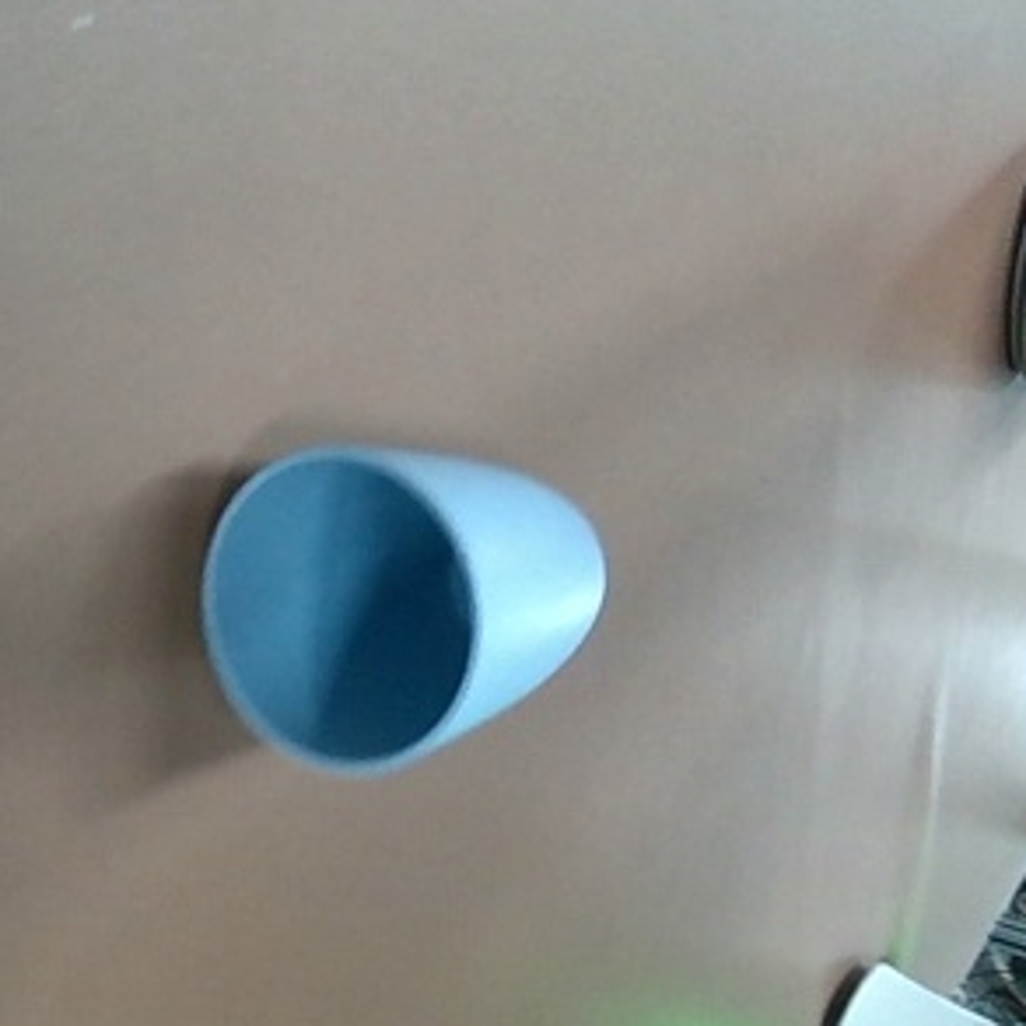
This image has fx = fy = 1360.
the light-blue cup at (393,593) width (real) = 7.0 centimetres.
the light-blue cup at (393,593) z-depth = 36.2 centimetres.
